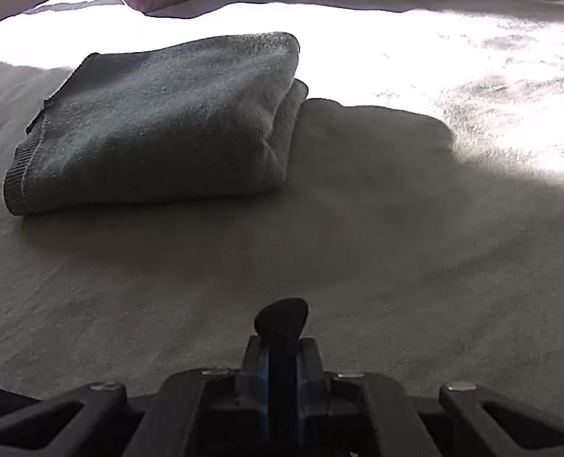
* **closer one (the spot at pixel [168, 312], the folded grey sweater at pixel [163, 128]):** the spot at pixel [168, 312]
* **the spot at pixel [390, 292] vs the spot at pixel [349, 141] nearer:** the spot at pixel [390, 292]
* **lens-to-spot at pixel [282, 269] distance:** 24.4 centimeters
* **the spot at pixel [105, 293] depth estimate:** 25.0 centimeters
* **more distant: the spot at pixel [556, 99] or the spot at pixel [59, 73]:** the spot at pixel [59, 73]
